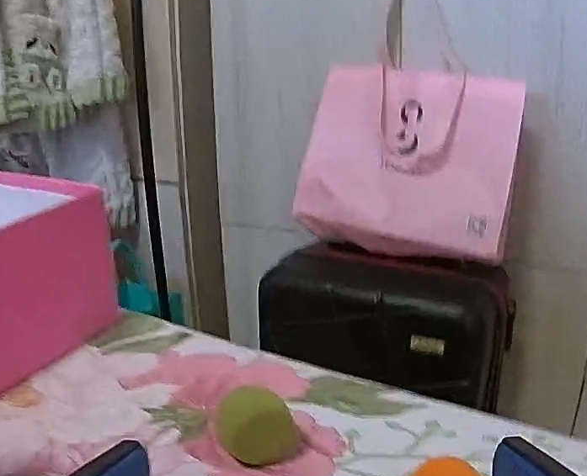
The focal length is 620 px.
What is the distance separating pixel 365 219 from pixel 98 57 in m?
0.657

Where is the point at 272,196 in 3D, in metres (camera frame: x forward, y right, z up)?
(1.124, -0.038, 0.075)

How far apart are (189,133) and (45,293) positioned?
95.9 cm

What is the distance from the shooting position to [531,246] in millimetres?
942

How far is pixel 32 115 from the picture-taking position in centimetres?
112.6

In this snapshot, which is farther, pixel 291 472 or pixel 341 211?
pixel 341 211

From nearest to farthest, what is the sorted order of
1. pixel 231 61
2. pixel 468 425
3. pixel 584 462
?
pixel 584 462
pixel 468 425
pixel 231 61

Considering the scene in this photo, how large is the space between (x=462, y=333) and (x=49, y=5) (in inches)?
38.86

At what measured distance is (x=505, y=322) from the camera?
87.1cm

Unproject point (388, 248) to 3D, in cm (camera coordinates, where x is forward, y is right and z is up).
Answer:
(89.9, 13.7, -1.4)

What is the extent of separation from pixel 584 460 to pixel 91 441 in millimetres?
283

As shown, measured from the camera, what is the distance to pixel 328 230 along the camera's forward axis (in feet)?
3.080

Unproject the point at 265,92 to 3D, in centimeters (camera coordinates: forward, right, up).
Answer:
(106.8, -4.9, 25.3)

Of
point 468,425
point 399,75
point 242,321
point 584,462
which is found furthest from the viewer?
point 242,321

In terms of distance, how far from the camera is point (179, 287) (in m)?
1.436

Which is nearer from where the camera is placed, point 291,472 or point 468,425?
point 291,472

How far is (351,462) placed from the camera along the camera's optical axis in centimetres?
32.0

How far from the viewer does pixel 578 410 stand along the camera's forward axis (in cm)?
98.5

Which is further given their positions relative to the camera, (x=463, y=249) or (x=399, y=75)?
(x=399, y=75)

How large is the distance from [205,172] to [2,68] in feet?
1.681

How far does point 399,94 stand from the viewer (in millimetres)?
893

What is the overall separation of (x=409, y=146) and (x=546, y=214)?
0.248 m

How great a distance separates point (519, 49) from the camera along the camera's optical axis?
33.87 inches
